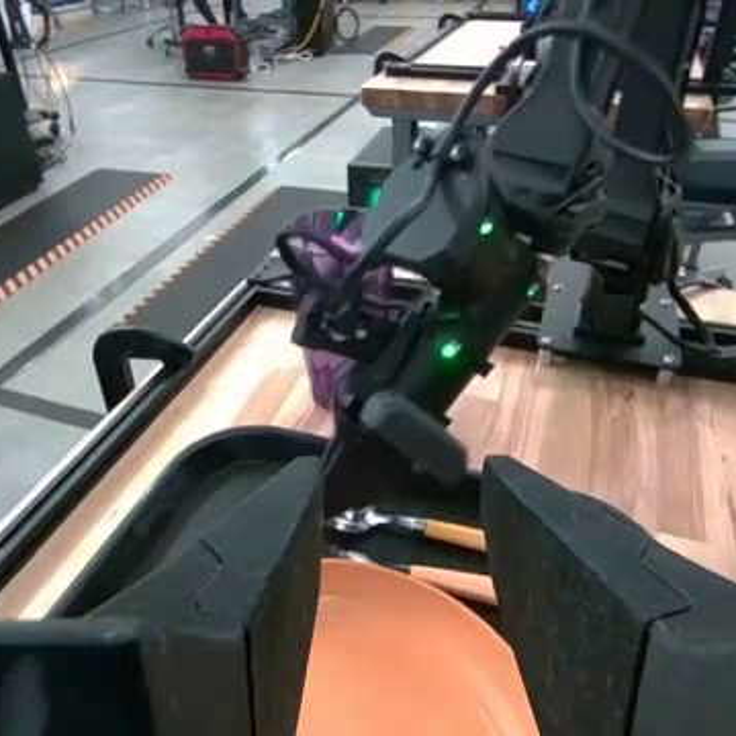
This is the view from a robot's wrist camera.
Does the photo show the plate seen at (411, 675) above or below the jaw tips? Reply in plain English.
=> The plate seen at (411, 675) appears below the jaw tips in the photo.
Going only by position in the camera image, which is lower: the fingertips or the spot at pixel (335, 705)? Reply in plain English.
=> The spot at pixel (335, 705) is lower in the camera image.
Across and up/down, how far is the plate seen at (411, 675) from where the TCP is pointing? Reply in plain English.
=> To center the plate seen at (411, 675) on the tool axis, the gripper moves 0.024 meters to the right and 0.233 meters down.
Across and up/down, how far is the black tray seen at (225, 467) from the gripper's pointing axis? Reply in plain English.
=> The in-plane displacement from the gripper axis to the black tray seen at (225, 467) amounts to 0.110 meters to the left and 0.193 meters down.
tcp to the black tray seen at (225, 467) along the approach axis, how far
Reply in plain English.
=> Projected onto the approach axis, the distance from the fingertips to the black tray seen at (225, 467) comes to 0.372 meters.
